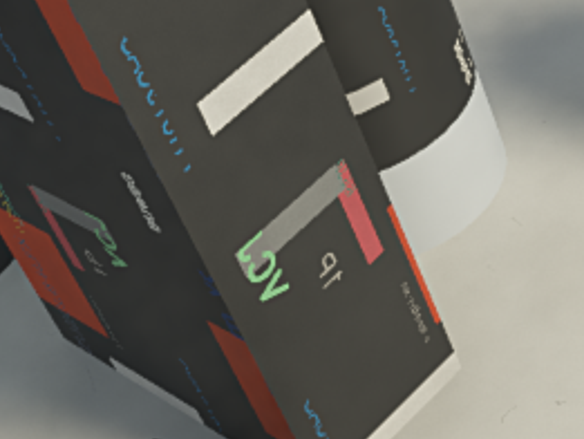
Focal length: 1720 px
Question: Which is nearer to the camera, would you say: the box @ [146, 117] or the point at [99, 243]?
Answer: the box @ [146, 117]

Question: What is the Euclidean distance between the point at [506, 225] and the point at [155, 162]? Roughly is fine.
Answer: around 19 centimetres

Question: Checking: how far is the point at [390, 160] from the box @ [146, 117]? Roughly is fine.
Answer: around 16 centimetres

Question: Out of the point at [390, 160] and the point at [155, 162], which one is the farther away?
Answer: the point at [390, 160]

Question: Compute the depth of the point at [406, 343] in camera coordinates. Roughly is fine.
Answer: around 54 centimetres

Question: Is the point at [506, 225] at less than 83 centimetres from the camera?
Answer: yes

